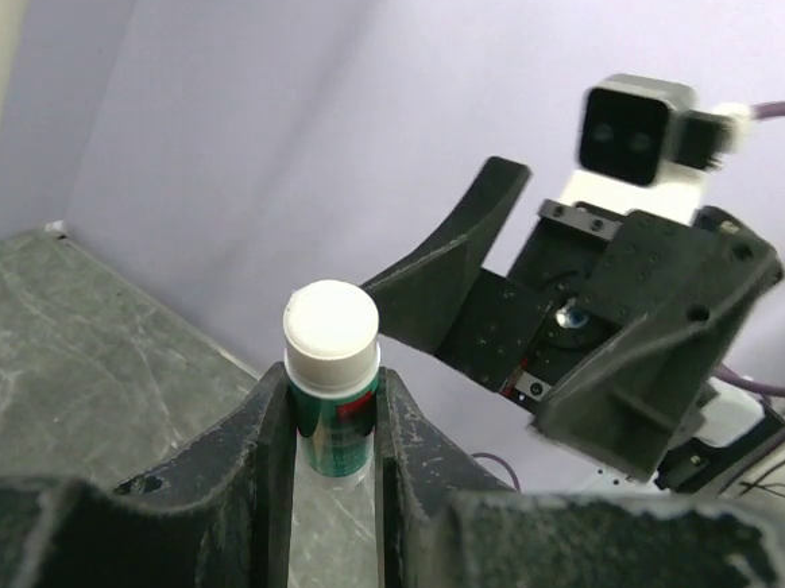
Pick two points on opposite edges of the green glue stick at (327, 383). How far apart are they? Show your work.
Physical size ≈ 1.7 cm
Edge pixels: (291, 385), (376, 382)
Size in the image = √((376 - 291)² + (385 - 382)²) = 85 px
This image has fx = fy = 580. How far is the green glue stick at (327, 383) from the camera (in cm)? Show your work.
Depth = focal length × physical size / size in the image = 580 × 1.7 / 85 = 11.6 cm
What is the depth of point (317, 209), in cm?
82.4
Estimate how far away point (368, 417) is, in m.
0.13
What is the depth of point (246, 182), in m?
0.84
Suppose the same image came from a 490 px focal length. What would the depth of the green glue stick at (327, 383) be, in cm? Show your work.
Depth = focal length × physical size / size in the image = 490 × 1.7 / 85 = 9.8 cm
